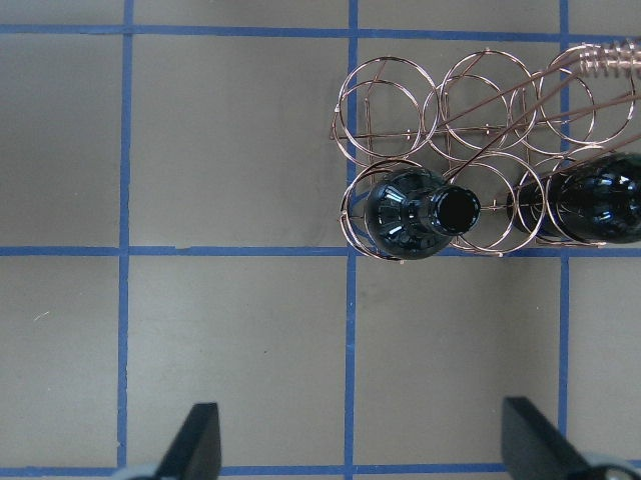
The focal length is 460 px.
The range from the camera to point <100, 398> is 49.5 cm.
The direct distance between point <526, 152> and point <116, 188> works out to 44.9 cm.
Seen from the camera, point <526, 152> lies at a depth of 51.4 cm.
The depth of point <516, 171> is 51.3 cm.
